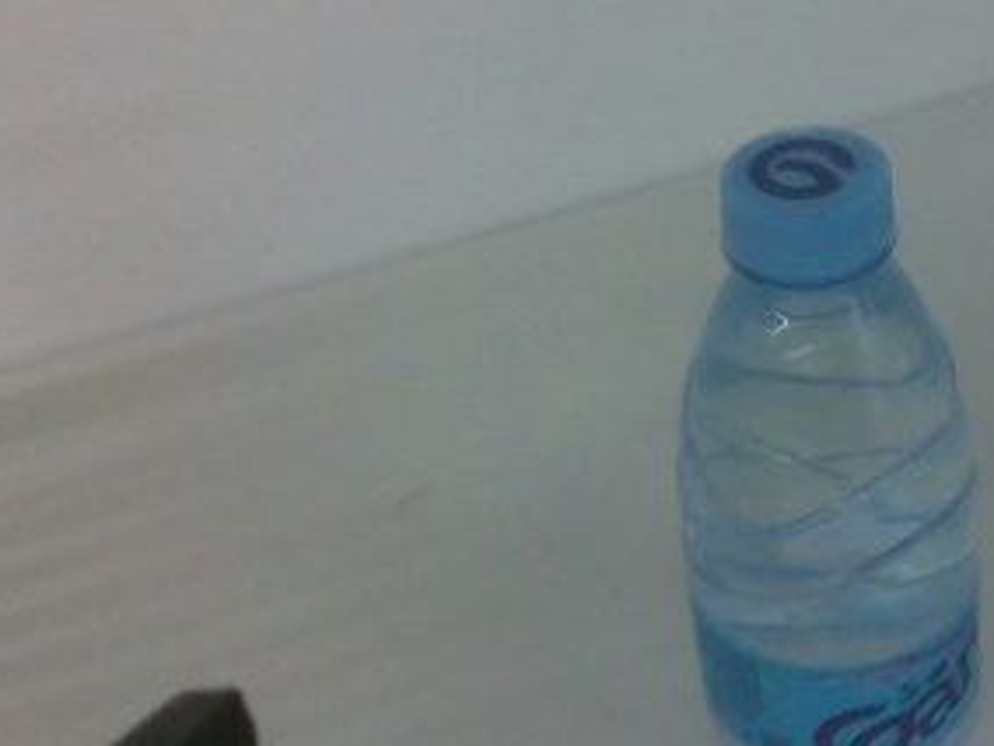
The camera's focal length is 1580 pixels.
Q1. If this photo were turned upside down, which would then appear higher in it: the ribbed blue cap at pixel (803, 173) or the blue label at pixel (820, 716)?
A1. the blue label

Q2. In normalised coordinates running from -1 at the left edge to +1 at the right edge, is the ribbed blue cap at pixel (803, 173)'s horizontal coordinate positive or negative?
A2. positive

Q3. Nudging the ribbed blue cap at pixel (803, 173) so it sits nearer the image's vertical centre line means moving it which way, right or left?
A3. left

